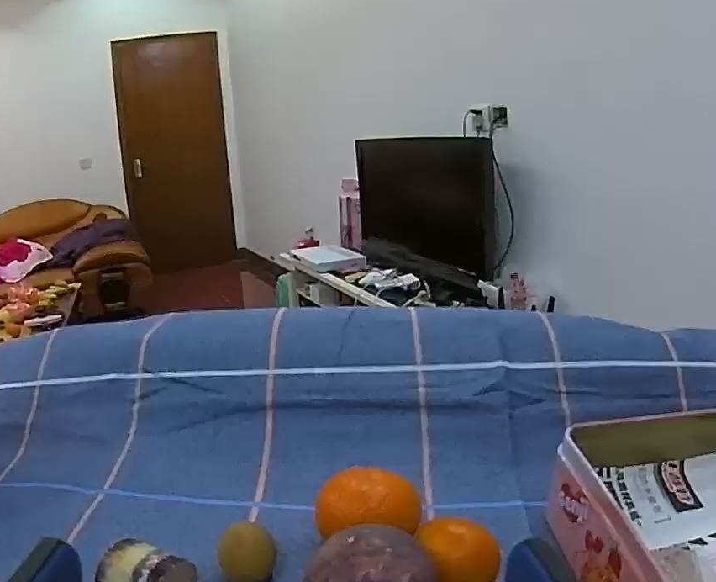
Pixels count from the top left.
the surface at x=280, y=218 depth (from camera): 359.0cm.
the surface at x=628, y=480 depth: 24.4cm.
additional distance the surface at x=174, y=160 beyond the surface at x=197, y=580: 384.5cm.
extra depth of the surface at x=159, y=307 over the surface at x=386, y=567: 316.4cm.
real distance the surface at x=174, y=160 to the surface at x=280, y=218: 121.8cm.
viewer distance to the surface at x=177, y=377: 31.3cm.
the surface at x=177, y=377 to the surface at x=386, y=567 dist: 20.7cm.
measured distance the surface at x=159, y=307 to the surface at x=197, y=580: 337.4cm.
